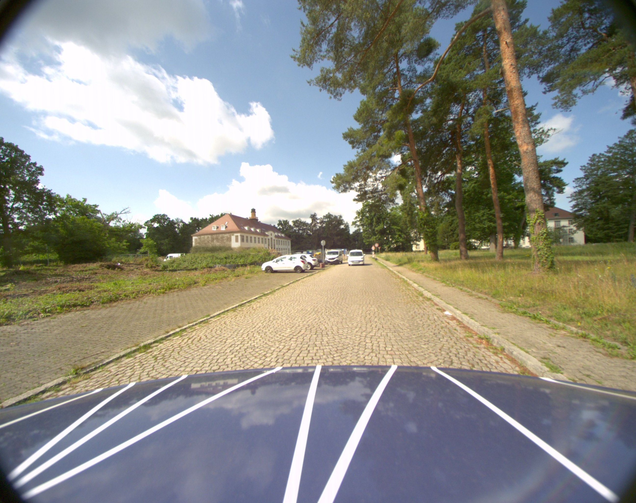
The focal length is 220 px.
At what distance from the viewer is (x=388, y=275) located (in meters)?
14.8

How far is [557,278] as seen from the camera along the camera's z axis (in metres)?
7.56

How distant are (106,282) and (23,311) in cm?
1462

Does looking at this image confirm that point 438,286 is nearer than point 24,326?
No

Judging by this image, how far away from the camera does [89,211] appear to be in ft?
183

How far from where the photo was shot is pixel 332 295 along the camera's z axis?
27.2 ft

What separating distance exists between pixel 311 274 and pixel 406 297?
10.0m

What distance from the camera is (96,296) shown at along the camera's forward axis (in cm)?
879

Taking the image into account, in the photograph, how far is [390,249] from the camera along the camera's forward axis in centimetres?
6713

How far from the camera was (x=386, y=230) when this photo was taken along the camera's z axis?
2595 inches

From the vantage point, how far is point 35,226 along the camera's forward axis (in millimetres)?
40996

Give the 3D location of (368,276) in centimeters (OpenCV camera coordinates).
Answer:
(313, 144, 1434)

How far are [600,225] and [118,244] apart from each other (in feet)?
391

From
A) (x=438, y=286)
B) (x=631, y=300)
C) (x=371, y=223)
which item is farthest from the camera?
(x=371, y=223)

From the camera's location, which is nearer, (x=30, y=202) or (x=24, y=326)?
(x=24, y=326)

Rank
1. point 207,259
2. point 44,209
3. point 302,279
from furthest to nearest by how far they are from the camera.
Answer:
point 44,209, point 207,259, point 302,279

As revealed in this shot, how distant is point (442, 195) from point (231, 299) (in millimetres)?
23874

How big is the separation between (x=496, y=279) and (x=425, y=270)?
667 centimetres

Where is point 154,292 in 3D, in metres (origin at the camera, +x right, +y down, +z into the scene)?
(-7.28, 1.70, 9.89)

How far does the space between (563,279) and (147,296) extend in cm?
1551

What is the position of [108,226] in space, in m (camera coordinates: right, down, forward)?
(-51.29, -6.63, 54.45)

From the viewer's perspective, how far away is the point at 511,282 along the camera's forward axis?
24.9 feet

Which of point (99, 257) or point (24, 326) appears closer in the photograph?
point (24, 326)
